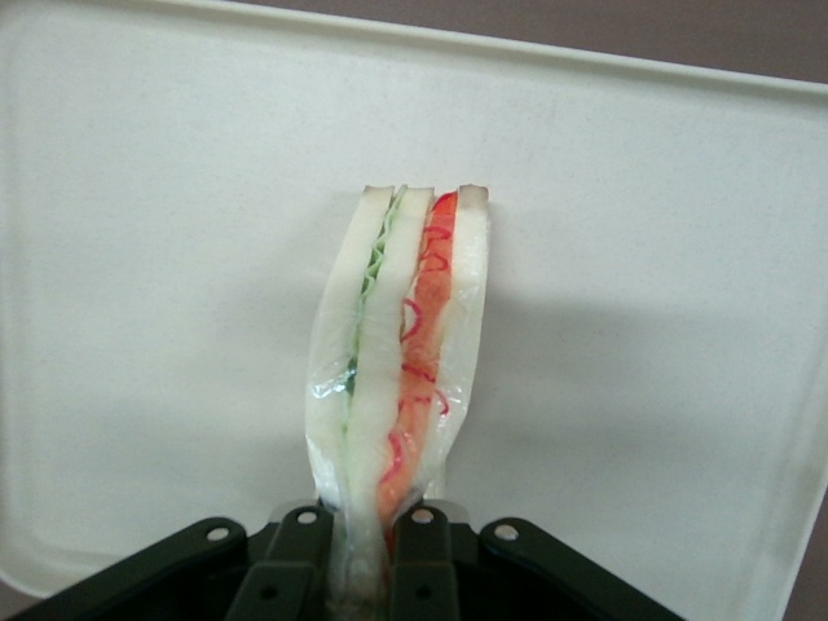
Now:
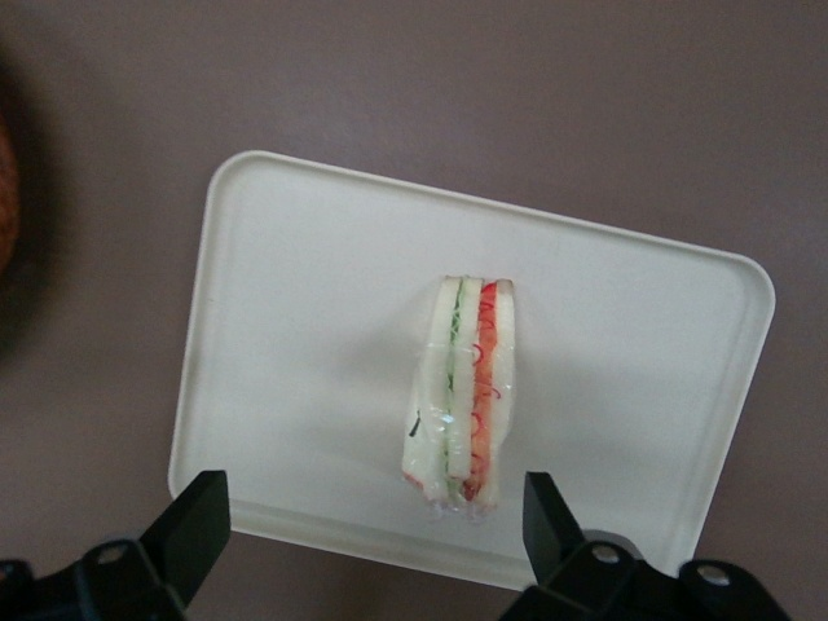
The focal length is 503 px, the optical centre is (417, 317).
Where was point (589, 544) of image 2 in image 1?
on the gripper
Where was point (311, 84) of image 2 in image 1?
out of view
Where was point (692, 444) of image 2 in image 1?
[785, 417]
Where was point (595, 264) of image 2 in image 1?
[618, 135]
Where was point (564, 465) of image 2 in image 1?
[585, 464]
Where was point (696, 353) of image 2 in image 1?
[791, 272]
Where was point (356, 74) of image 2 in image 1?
out of view
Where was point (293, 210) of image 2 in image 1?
[100, 84]
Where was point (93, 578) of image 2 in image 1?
on the gripper
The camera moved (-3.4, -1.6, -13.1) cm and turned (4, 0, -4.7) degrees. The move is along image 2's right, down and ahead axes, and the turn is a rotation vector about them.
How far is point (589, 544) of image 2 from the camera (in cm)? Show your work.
Match in image 1: it moves with the camera, so can't triangulate
Estimated depth: about 10.7 cm
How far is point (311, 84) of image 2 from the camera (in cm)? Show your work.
Match in image 1: out of view, so can't triangulate
Estimated depth: about 32.2 cm
